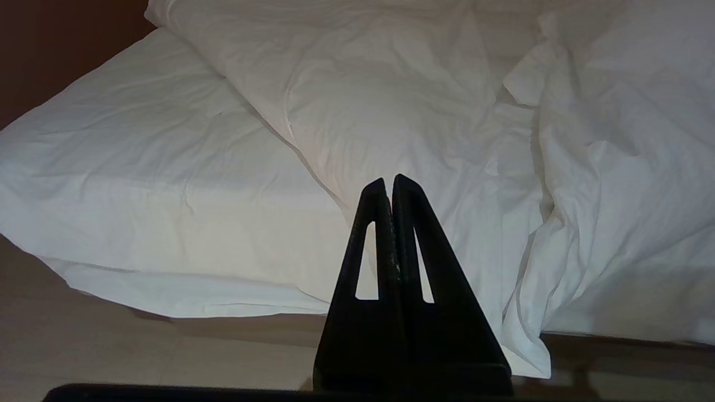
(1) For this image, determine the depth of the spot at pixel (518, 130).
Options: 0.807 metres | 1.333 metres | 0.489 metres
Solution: 0.489 metres
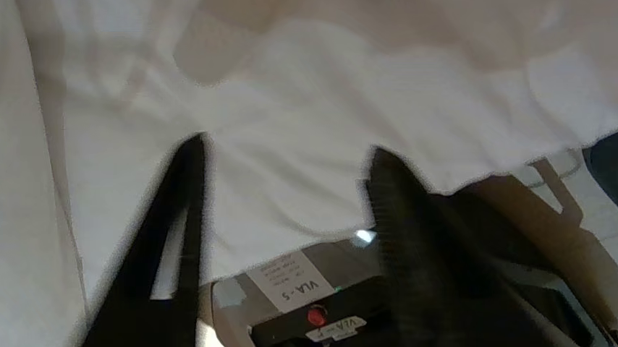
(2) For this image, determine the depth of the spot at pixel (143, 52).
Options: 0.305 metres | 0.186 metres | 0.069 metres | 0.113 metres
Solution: 0.186 metres
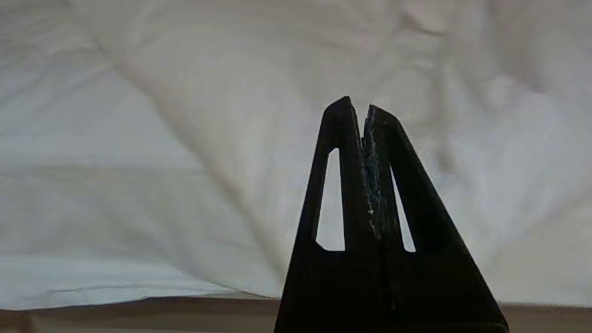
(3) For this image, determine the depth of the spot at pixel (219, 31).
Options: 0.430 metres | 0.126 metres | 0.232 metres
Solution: 0.430 metres
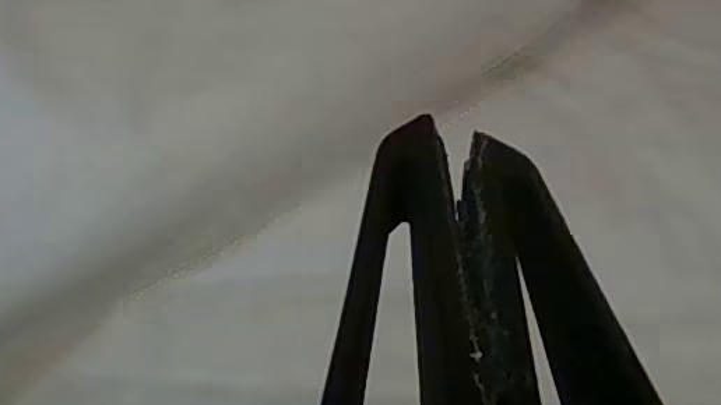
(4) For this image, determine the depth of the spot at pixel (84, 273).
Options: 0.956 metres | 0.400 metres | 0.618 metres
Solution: 0.400 metres
